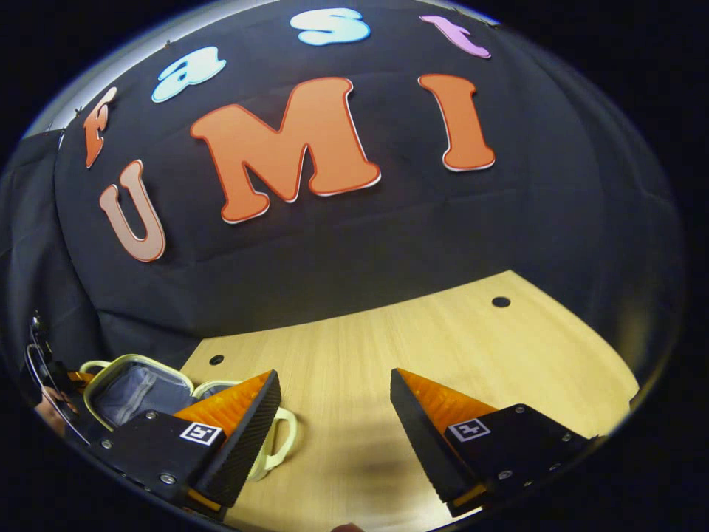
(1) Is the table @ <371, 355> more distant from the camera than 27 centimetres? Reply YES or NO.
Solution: YES.
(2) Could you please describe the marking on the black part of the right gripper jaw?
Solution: It has a small square black-and-white marker that looks like a coded tag.
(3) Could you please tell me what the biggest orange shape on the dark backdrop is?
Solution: The letter M
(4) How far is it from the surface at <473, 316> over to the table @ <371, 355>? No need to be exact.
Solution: 29 centimetres.
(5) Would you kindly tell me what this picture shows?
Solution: A fisheye view shows two black and orange gripper jaws over a light wooden table, with a pale yellow-green container at the left and colourful letters spelling "Fast UMI" on a dark cloth backdrop.
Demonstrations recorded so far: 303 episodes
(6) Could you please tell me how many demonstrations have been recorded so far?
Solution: 303 episodes
